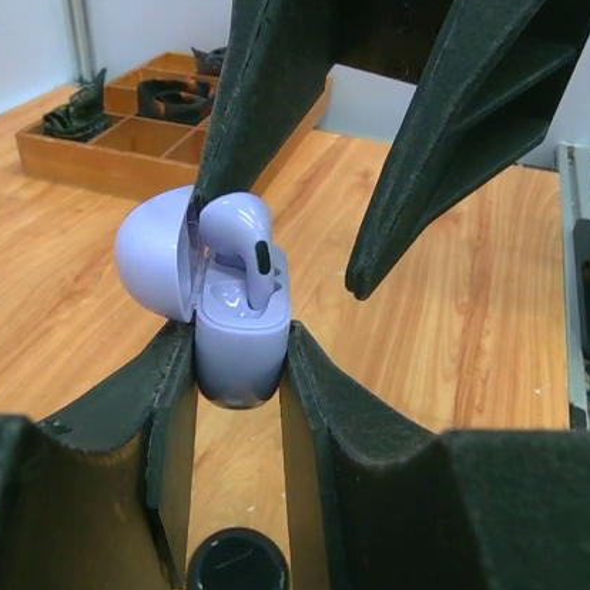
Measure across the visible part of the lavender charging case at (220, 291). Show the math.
Real span ~ 4.7 cm
Endpoints: (151, 198), (281, 373)
Span in the image = sqrt((281 - 151)**2 + (373 - 198)**2) = 218 px
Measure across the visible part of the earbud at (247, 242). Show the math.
Real span ~ 2.1 cm
Endpoints: (216, 199), (274, 279)
Span in the image = sqrt((274 - 216)**2 + (279 - 199)**2) = 99 px
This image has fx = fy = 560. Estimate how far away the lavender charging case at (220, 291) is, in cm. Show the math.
Depth = focal length * real span / span in the image = 560 * 4.7 / 218 = 12.1 cm
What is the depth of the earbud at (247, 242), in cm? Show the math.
Depth = focal length * real span / span in the image = 560 * 2.1 / 99 = 11.9 cm
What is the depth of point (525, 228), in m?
0.54
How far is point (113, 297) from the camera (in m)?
0.45
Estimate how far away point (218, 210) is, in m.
0.12
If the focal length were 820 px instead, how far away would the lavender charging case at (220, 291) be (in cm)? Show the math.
Depth = focal length * real span / span in the image = 820 * 4.7 / 218 = 17.7 cm
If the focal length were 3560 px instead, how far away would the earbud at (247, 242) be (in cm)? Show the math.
Depth = focal length * real span / span in the image = 3560 * 2.1 / 99 = 75.5 cm
